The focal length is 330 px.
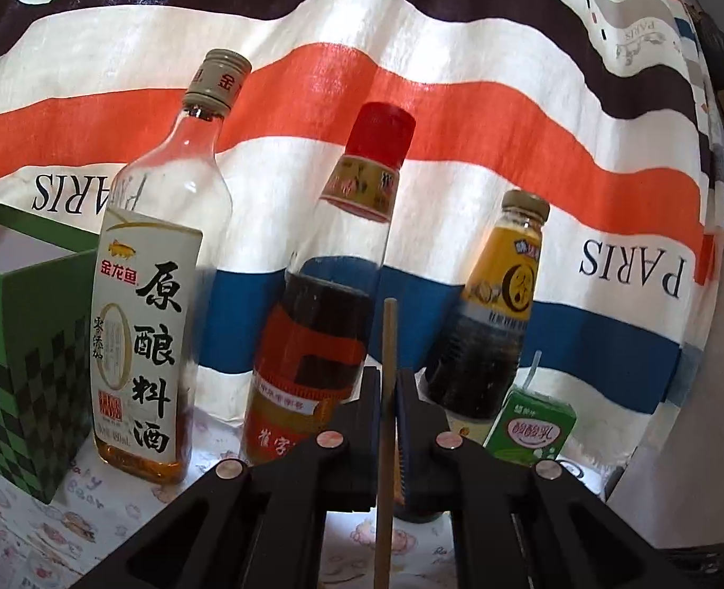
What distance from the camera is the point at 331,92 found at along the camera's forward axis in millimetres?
161

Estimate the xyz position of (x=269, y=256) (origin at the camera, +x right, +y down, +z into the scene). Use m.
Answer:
(-0.052, -0.021, 0.175)

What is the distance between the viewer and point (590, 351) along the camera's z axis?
238mm

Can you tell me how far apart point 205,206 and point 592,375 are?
31.3cm

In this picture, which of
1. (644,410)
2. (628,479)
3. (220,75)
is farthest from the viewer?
(628,479)

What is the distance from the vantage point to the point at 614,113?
0.705ft

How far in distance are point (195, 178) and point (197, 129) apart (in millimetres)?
29

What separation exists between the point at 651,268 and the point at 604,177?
0.10 meters

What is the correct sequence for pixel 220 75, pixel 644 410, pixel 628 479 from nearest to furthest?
1. pixel 220 75
2. pixel 644 410
3. pixel 628 479

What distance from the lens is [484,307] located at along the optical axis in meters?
0.18

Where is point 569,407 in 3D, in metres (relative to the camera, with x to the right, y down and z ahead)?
(0.176, 0.098, 0.224)

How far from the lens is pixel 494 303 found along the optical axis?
0.586ft

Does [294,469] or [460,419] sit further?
[460,419]

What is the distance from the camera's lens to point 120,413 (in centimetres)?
13.6

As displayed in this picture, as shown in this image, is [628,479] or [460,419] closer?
[460,419]

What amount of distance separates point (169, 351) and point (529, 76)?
0.924 feet

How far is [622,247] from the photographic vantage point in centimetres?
22.0

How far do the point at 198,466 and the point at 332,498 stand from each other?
0.17m

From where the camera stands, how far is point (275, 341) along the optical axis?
16.5 cm

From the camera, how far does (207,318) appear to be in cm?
17.6

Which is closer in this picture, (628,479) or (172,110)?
(172,110)

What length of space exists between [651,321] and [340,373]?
0.23 meters

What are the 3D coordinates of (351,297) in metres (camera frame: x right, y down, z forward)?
(-0.006, 0.002, 0.169)
